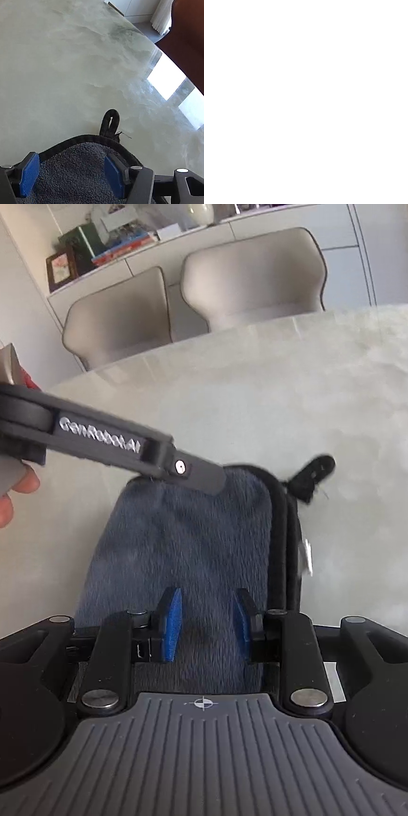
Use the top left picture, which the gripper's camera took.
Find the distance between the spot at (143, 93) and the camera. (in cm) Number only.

30.4

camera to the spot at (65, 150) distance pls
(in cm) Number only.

18.3

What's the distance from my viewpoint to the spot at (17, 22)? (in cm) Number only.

31.5

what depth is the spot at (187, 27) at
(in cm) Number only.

66.9

